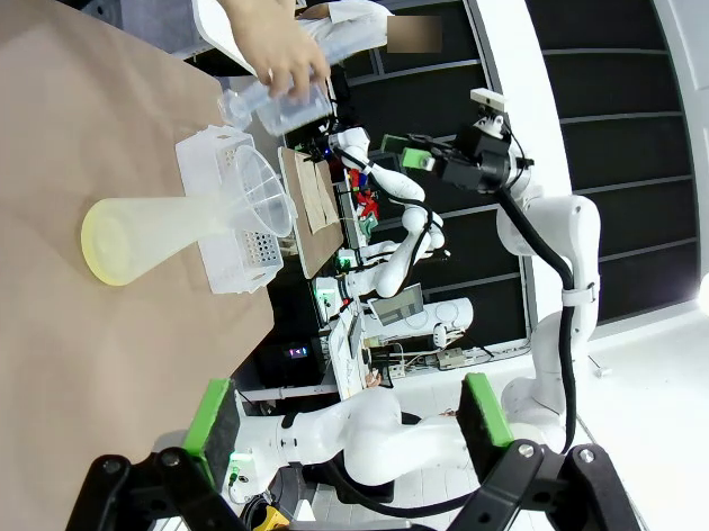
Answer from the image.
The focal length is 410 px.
Camera distance of the spot at [217, 276]?
[A] 13.3 ft [B] 4.0 ft [C] 2.2 ft [D] 7.3 ft
C
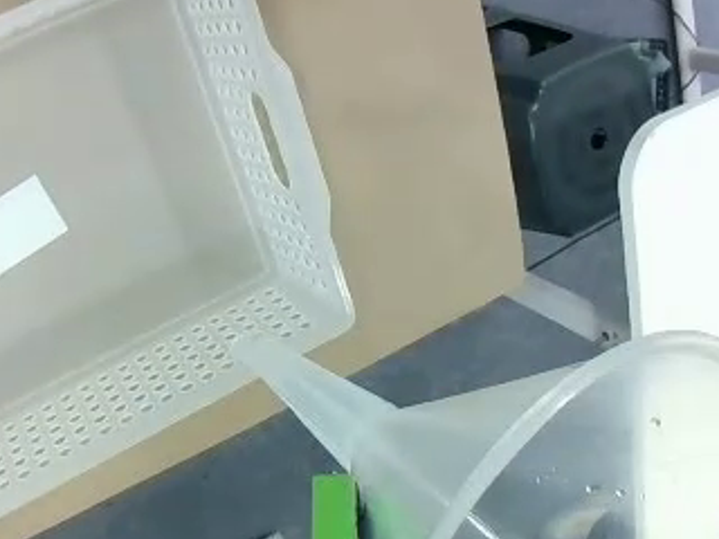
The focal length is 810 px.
Camera distance of the spot at [544, 140]?
[A] 0.8 ft [B] 1.8 ft [C] 3.9 ft
C
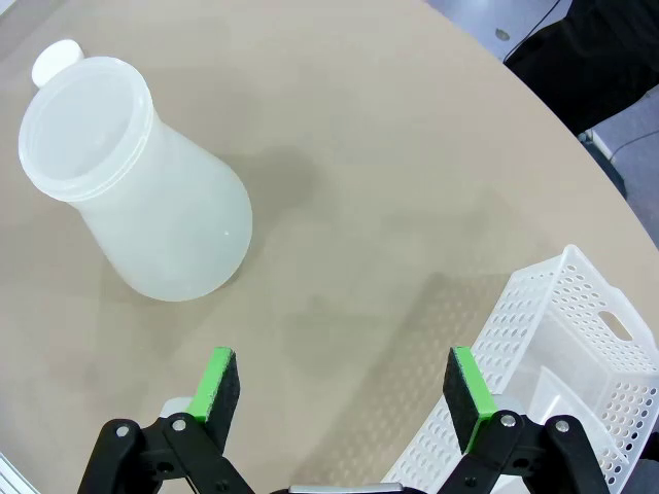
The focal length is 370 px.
Camera distance of the spot at [335, 50]?
[A] 1.0 ft [B] 0.1 ft [C] 0.5 ft [D] 0.3 ft
A
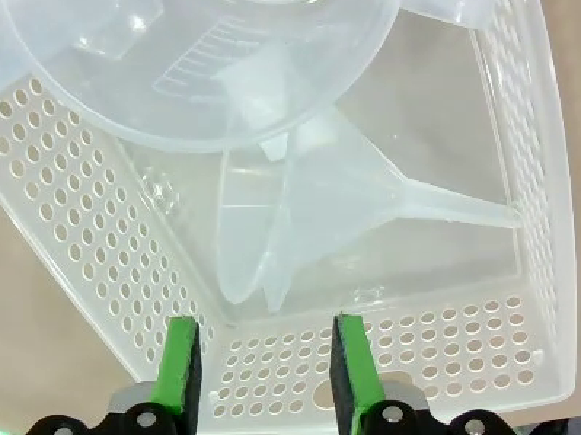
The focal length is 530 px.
Camera distance of the spot at [236, 236]?
[A] 1.8 ft [B] 1.0 ft
B
